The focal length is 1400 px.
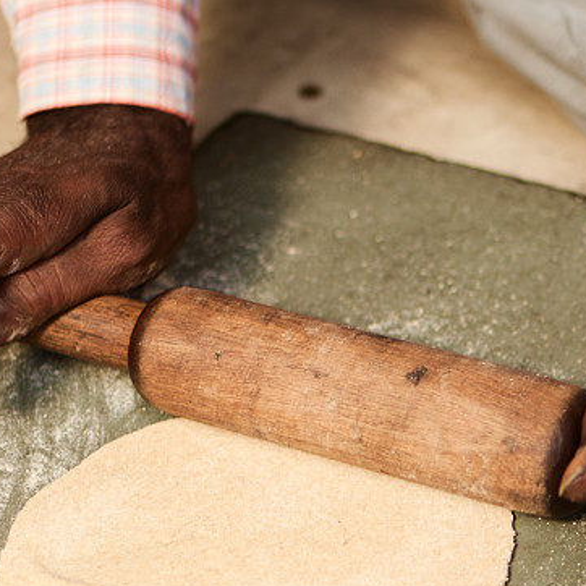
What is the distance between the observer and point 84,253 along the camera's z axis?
1592mm

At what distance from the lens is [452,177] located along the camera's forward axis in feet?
6.45

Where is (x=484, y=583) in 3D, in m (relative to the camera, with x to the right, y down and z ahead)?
(0.19, 0.28, 1.34)

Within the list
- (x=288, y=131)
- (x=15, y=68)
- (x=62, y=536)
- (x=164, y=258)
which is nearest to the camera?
(x=62, y=536)

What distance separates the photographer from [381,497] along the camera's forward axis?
1.44 meters

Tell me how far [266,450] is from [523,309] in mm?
402

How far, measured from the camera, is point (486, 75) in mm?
2437

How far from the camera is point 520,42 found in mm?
2224

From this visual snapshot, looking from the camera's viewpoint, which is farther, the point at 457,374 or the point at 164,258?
the point at 164,258

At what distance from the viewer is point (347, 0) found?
269 centimetres

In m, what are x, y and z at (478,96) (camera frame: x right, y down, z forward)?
(0.31, -0.33, 2.38)

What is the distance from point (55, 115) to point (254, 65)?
838 mm

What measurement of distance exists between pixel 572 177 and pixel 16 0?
0.89 meters

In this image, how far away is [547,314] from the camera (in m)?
1.70

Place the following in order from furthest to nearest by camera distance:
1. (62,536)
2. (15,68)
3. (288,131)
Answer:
(15,68), (288,131), (62,536)

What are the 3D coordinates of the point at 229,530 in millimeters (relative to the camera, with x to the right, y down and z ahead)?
(-64, 239, 1411)

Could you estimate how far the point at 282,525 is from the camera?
55.6 inches

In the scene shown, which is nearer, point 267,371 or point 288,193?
point 267,371

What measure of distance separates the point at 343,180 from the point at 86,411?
569 millimetres

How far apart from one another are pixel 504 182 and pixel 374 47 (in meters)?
0.67

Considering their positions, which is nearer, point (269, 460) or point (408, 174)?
point (269, 460)

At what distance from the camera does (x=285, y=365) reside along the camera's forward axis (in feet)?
4.78

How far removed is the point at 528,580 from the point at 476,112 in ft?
3.76
